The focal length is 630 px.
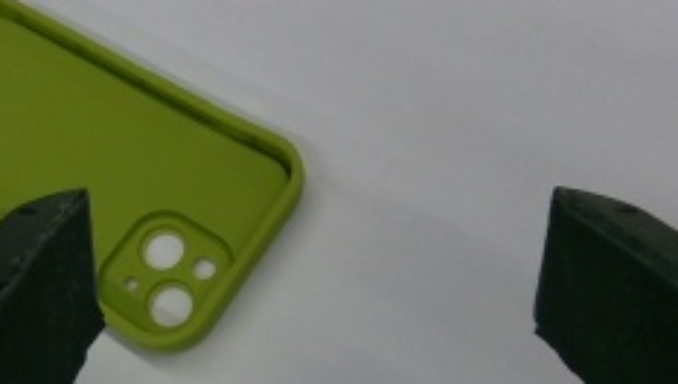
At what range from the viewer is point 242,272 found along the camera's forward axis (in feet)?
0.614

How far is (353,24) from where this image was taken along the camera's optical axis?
0.236 meters

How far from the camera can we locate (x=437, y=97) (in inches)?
8.73

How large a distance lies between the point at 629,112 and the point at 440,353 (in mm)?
104

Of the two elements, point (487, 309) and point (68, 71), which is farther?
point (68, 71)

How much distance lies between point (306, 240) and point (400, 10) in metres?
0.098

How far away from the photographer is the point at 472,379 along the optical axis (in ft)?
0.592

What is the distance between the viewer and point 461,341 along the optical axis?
18.5 cm

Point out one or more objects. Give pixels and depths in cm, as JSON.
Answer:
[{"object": "case", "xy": [68, 149], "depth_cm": 20.7}]

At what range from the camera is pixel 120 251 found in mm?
192

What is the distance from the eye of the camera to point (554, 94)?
0.730ft

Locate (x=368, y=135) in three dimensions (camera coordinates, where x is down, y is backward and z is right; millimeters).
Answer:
(-19, -215, 9)

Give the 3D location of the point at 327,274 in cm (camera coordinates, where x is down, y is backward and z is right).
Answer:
(2.5, -19.3, -0.4)

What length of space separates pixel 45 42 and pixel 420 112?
0.465 feet

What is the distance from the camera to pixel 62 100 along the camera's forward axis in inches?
8.50

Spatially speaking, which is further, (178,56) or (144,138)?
(178,56)

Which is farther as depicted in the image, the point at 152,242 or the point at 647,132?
the point at 647,132
